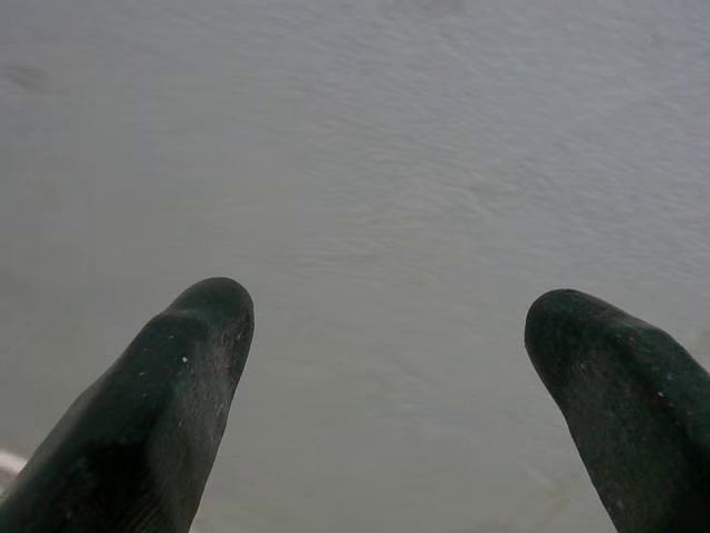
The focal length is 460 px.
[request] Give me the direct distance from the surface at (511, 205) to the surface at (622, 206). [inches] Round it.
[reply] 2
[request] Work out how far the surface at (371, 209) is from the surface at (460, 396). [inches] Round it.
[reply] 6
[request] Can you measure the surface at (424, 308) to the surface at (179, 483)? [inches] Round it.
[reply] 10
